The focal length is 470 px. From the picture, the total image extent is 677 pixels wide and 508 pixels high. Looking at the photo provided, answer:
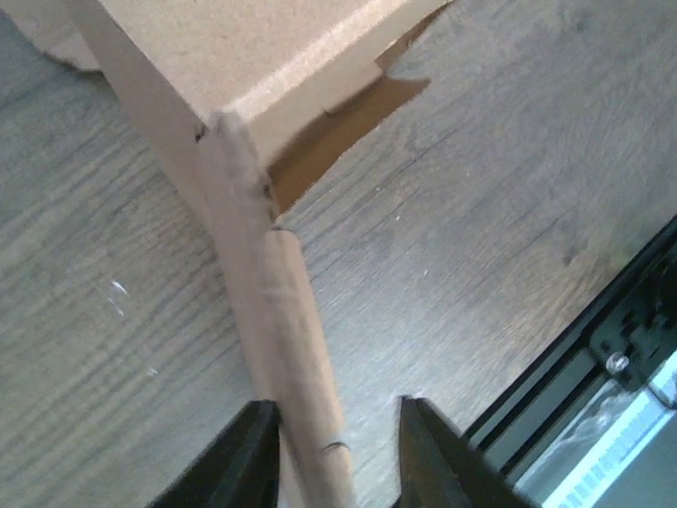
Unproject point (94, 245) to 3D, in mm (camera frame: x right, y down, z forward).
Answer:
(-168, -6, 321)

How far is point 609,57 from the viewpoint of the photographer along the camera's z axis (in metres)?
0.429

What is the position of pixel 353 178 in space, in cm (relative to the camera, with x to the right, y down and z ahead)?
(1.2, -5.9, 36.7)

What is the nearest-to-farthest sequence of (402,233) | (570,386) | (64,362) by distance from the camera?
(64,362)
(402,233)
(570,386)

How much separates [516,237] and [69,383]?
359mm

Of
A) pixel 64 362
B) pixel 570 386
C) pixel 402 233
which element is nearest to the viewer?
pixel 64 362

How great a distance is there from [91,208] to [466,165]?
0.944ft

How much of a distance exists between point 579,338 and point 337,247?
0.231 metres

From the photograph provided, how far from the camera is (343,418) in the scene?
0.358 m

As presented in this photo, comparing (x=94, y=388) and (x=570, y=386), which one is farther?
(x=570, y=386)

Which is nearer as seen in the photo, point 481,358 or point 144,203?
point 144,203

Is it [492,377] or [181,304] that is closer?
[181,304]

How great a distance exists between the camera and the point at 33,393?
30.8cm

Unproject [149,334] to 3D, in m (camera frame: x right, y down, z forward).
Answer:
(-0.132, 0.056, 0.327)

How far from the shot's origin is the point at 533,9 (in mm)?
412

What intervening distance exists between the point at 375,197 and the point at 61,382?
0.848ft

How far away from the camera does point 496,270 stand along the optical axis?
394 mm

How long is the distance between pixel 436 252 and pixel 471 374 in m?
0.104

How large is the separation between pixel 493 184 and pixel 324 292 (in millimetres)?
171

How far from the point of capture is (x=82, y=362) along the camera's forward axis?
12.45 inches

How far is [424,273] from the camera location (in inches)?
14.89

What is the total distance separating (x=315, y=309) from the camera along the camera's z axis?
0.350 meters

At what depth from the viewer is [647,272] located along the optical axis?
42.1 cm
